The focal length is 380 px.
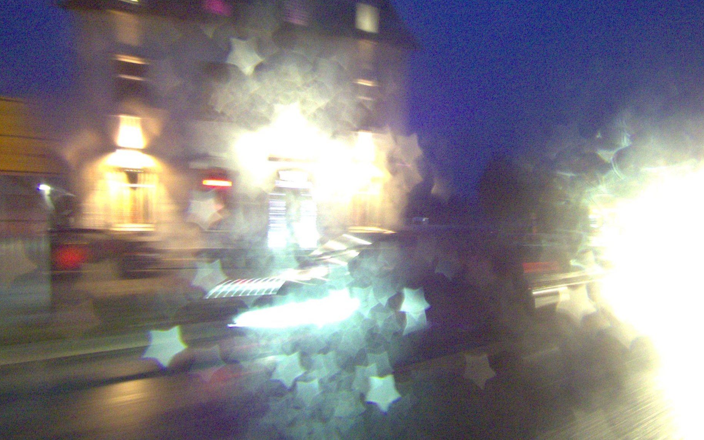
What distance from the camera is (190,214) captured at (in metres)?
15.1

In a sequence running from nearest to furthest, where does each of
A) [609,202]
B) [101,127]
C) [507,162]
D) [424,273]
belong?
[424,273]
[101,127]
[609,202]
[507,162]

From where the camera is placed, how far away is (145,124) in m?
14.6

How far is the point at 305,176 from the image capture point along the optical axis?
15828 mm

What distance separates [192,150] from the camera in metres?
14.9

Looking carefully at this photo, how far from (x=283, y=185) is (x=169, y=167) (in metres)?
4.43

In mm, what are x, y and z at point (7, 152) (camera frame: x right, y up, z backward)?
(-4214, 788, -4621)

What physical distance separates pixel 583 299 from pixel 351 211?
1054 cm

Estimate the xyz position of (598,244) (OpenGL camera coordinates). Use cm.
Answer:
(1662, -162, -2528)

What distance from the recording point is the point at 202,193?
15.2 m

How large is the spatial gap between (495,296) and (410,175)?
12.9m

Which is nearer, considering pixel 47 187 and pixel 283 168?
pixel 47 187

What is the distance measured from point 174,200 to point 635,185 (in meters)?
59.7

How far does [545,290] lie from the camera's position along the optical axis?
15.6 feet

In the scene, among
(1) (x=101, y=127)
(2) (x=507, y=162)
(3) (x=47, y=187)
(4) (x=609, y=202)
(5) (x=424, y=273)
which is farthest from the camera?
(2) (x=507, y=162)

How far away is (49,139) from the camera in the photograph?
189 inches

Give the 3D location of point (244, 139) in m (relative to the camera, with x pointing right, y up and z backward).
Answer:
(-4.39, 3.14, -15.33)

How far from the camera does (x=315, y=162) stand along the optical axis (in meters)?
16.0

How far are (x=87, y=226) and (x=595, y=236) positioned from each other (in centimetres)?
2865

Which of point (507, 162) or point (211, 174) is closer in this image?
point (211, 174)

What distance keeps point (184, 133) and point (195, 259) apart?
15.7 feet

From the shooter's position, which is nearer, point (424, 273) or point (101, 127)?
point (424, 273)

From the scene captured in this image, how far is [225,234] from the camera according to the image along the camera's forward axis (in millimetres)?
15425
